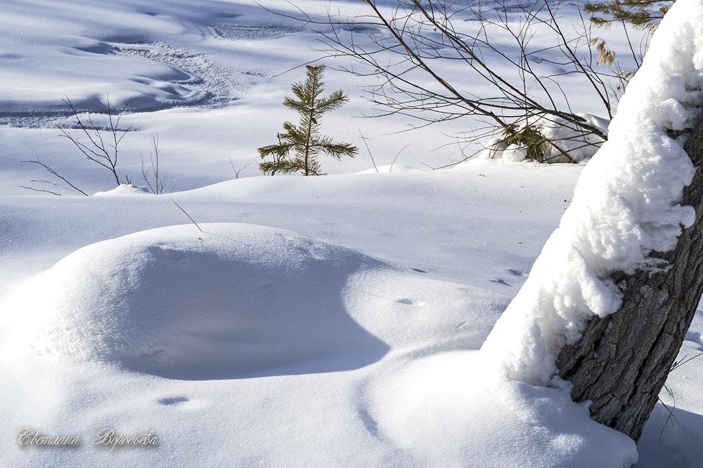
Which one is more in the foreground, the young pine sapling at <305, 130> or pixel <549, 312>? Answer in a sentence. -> The nearer one is pixel <549, 312>.
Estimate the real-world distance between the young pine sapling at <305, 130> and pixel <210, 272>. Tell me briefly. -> Around 2.14 metres.
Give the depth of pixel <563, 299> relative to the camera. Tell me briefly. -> Maybe 1.67 metres.
